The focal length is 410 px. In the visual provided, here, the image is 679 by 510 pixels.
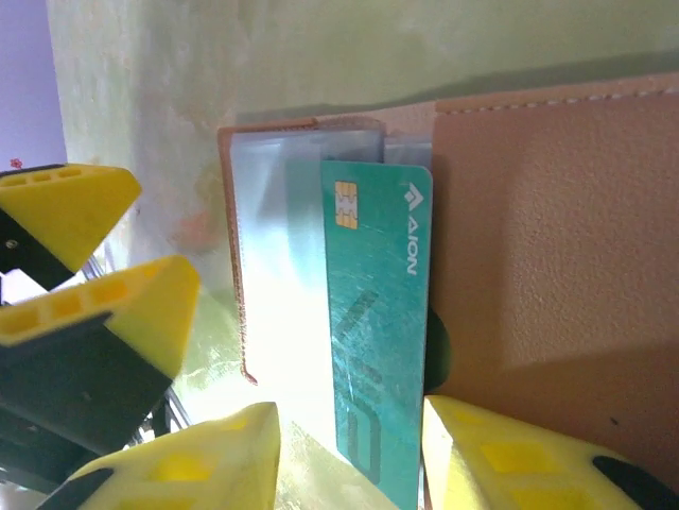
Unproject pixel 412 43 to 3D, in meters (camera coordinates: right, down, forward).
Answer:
(0.016, -0.048, 0.092)

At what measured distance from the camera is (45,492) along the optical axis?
13.4 cm

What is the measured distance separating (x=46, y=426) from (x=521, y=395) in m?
0.13

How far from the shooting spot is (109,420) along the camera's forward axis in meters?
0.13

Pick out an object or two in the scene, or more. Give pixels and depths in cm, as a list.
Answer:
- credit card (377, 319): 10.3 cm

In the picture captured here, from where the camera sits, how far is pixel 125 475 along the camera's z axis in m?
0.06

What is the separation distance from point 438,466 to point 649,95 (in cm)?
7.3

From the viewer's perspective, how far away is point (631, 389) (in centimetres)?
6.9

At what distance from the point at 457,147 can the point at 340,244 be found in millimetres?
39

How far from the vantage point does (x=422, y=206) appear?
0.09 metres

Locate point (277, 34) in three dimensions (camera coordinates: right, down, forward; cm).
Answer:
(-2.1, -7.0, 13.1)

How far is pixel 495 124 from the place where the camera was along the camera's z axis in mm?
80

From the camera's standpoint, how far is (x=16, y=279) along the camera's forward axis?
21.6 cm

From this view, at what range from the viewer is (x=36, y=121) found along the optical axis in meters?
0.54

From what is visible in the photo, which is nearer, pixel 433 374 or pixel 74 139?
pixel 433 374

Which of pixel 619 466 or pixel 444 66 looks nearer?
pixel 619 466

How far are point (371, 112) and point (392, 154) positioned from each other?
0.050ft

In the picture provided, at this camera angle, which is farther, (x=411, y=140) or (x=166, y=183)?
(x=166, y=183)
